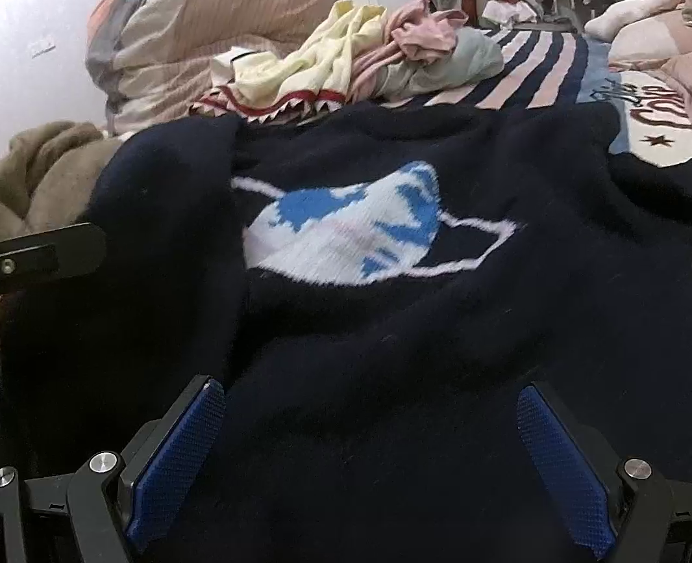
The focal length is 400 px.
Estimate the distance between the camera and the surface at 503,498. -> 10.9 centimetres
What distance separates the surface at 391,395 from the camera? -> 14.7 centimetres
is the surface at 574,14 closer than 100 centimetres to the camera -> No
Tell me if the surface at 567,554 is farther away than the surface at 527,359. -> No
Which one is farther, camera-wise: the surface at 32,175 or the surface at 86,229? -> The surface at 32,175
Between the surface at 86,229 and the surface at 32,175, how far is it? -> 32.6 centimetres
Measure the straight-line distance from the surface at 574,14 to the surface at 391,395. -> 276.2 centimetres
